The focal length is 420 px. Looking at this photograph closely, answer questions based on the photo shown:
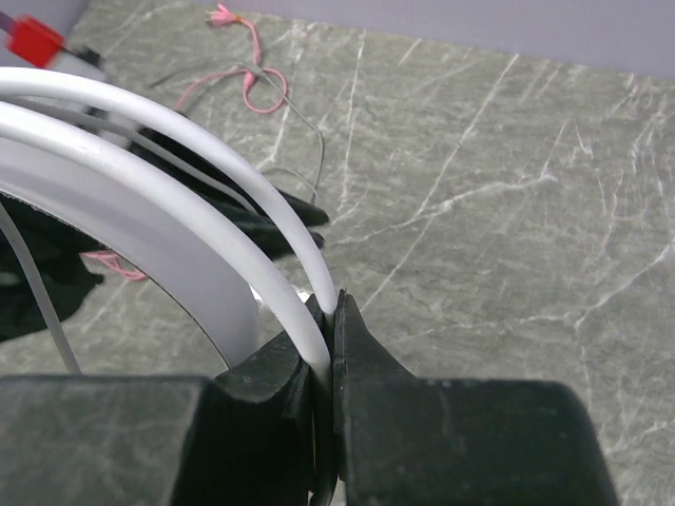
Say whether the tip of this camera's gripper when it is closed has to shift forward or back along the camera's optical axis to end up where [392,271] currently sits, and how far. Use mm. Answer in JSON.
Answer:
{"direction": "forward", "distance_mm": 393}

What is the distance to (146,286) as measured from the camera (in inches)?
22.81

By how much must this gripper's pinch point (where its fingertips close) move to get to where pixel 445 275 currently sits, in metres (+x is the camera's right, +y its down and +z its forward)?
(0.134, 0.013, 0.383)

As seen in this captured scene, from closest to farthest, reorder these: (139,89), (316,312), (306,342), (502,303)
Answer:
(306,342) → (316,312) → (502,303) → (139,89)

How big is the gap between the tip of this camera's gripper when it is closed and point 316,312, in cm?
2.7

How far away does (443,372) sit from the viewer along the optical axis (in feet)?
1.63

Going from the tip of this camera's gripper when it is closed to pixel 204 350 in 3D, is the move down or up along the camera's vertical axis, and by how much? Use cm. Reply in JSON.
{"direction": "down", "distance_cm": 11.2}

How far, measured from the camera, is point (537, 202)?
548 mm

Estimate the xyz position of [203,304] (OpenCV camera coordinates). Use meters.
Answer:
(-0.039, 0.014, 0.112)

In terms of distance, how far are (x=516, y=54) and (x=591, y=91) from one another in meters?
0.12

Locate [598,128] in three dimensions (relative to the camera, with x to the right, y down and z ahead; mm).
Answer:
(352, -171, 571)

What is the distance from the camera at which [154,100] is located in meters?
0.68

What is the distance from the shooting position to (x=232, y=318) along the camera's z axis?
12.1 centimetres

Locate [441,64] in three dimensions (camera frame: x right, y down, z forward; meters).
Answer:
(0.148, -0.286, 0.634)

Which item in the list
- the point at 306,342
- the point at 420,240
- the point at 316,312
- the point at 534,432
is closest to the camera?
the point at 534,432

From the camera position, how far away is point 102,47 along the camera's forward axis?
0.73m

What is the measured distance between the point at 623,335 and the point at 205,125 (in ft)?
2.12

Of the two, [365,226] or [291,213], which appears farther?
[365,226]

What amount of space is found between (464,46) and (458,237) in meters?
0.32

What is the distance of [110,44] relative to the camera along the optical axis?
73.5 centimetres

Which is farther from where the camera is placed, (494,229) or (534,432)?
(494,229)

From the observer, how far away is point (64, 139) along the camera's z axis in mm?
74

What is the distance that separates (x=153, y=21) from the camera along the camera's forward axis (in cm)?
74.0

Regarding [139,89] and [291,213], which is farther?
[139,89]

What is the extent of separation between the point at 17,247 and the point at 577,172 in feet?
2.00

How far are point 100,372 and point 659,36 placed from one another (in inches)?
33.80

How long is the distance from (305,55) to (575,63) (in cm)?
41.3
